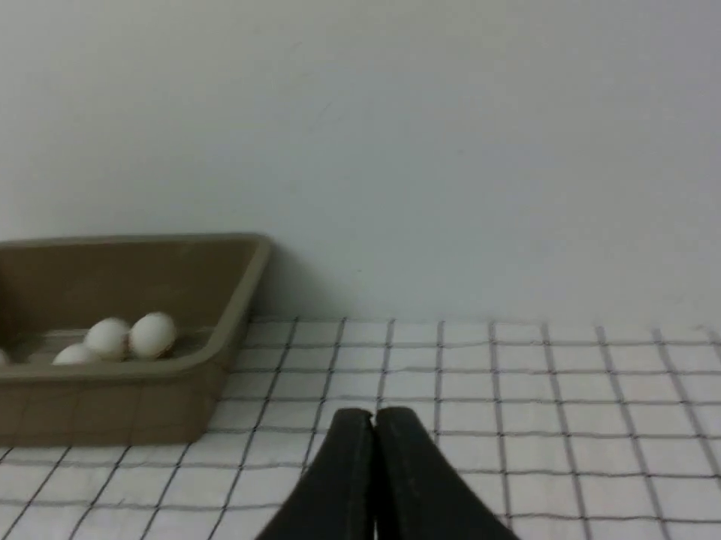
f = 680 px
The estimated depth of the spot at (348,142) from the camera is 601 mm.
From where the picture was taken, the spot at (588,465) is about 478 mm away.
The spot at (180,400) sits 495 mm from the camera.
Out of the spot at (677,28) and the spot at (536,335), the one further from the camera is the spot at (536,335).
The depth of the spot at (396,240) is 636 mm.
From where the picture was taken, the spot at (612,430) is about 509 mm away.
